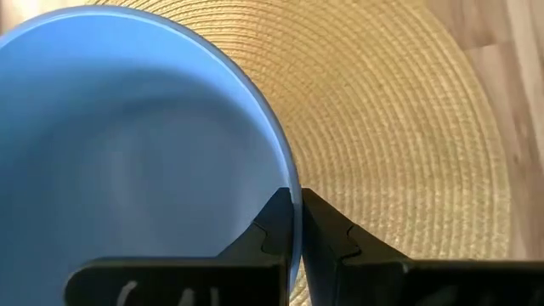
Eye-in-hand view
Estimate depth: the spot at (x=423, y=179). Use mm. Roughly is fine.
166 millimetres

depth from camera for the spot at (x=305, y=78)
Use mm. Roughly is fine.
189 millimetres

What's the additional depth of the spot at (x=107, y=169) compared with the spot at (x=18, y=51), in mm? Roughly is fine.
43 millimetres

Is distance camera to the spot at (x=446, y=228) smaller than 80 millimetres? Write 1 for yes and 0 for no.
0

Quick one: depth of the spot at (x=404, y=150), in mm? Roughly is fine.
170 millimetres

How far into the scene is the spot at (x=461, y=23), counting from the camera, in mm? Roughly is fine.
169 millimetres

